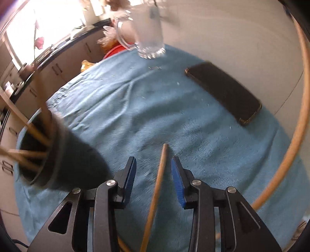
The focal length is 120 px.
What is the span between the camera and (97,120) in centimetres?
20.0

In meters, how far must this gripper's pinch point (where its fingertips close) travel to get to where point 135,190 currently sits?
0.049

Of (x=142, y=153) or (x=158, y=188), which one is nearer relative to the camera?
(x=158, y=188)

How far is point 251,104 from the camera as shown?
0.528 ft

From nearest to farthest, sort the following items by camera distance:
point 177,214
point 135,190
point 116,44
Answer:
point 177,214 → point 135,190 → point 116,44

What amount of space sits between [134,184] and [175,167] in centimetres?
7.4

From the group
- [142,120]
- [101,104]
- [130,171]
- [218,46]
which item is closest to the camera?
[130,171]

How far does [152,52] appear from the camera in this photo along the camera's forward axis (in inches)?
11.22

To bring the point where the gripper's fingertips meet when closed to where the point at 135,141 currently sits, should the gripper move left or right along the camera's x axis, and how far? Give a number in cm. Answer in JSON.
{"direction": "left", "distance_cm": 2.7}

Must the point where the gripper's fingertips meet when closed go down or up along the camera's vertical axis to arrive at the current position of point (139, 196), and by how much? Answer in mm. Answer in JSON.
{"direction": "down", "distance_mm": 48}

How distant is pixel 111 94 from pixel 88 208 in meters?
0.215

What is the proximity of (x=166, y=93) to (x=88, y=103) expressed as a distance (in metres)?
0.168

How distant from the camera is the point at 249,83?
263 mm

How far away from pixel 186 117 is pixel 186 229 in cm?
15.7

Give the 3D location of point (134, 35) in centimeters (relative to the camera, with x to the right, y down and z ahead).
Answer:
(-5.4, -25.4, 24.6)

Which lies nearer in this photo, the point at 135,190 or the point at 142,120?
the point at 135,190

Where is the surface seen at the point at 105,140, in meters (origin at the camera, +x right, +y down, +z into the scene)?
(-0.076, 0.017, 0.177)

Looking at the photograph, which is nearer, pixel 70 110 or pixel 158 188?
pixel 158 188

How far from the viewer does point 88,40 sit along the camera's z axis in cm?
80.7

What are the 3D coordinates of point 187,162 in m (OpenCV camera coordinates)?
(0.043, 0.042, 0.144)

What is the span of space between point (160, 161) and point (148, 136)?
0.040 meters

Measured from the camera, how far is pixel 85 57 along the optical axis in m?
0.925

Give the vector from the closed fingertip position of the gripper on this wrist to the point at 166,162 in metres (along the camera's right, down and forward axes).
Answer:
(0.016, 0.008, 0.018)

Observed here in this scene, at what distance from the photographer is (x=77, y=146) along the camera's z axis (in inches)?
4.05

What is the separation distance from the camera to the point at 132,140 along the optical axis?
170mm

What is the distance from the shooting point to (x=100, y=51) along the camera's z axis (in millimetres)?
970

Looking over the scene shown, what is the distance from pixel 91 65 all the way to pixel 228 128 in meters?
0.731
